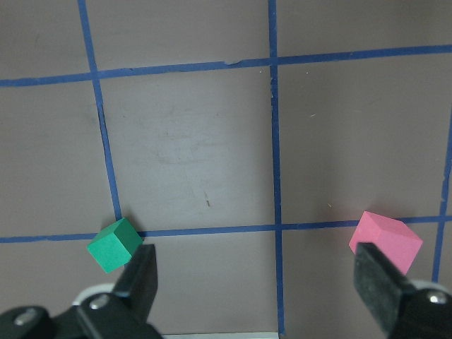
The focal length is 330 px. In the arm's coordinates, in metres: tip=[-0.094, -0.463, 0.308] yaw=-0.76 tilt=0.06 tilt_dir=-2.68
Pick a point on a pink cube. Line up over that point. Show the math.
Pink cube: pixel (391, 236)
Going straight down, the gripper lands at: (249, 138)
Offset right in the picture ≈ 0.182 m
Offset up in the picture ≈ -0.119 m
Picture right, in the arm's axes = (cos(yaw), sin(yaw)) = (cos(-0.76), sin(-0.76)) = (0.725, -0.689)
Picture up, in the arm's axes = (-sin(yaw), cos(yaw)) = (0.689, 0.725)
Move = offset right * picture right + offset up * picture up = 0.182 * (0.725, -0.689) + (-0.119) * (0.689, 0.725) = (0.050, -0.212) m
Goal = tip + move = (-0.094, -0.463) + (0.050, -0.212) = (-0.044, -0.675) m
Length of the move = sqrt(0.050^2 + (-0.212)^2) = 0.218 m
Lined up before the move (within 0.02 m)? 0.218 >= 0.02, so no
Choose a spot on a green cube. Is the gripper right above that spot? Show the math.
Green cube: pixel (111, 247)
Going straight down, the gripper lands at: (249, 138)
Offset right in the picture ≈ -0.190 m
Offset up in the picture ≈ -0.139 m
Picture right, in the arm's axes = (cos(yaw), sin(yaw)) = (cos(-0.76), sin(-0.76)) = (0.725, -0.689)
Picture up, in the arm's axes = (-sin(yaw), cos(yaw)) = (0.689, 0.725)
Move = offset right * picture right + offset up * picture up = -0.190 * (0.725, -0.689) + (-0.139) * (0.689, 0.725) = (-0.234, 0.030) m
Goal = tip + move = (-0.094, -0.463) + (-0.234, 0.030) = (-0.328, -0.433) m
Length of the move = sqrt((-0.234)^2 + 0.030^2) = 0.236 m
Lined up (within 0.02 m)? 0.236 >= 0.02, so no
